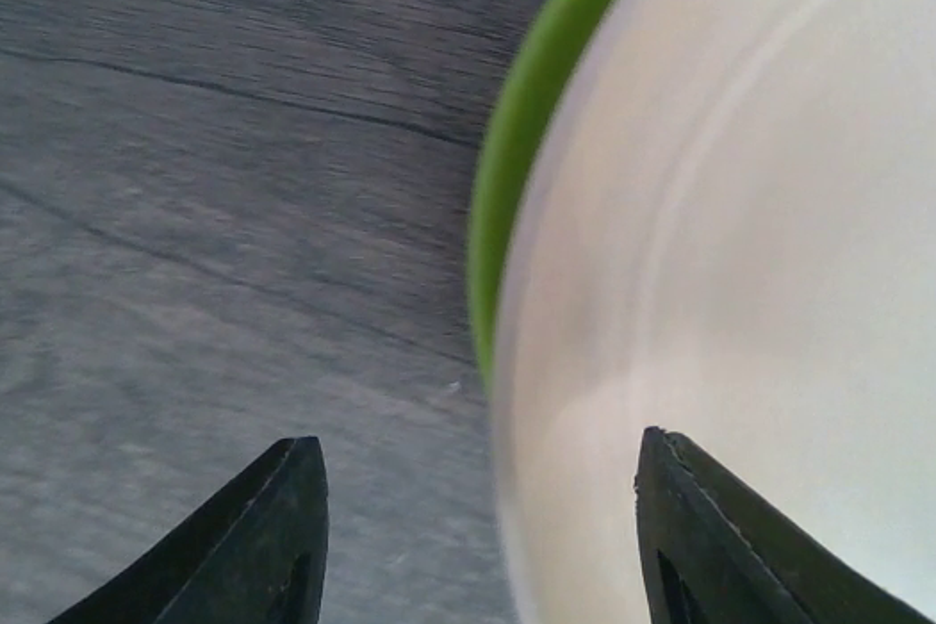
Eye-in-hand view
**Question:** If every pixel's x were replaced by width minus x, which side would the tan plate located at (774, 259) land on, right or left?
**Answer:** left

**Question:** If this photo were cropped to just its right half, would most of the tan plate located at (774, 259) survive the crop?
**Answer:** yes

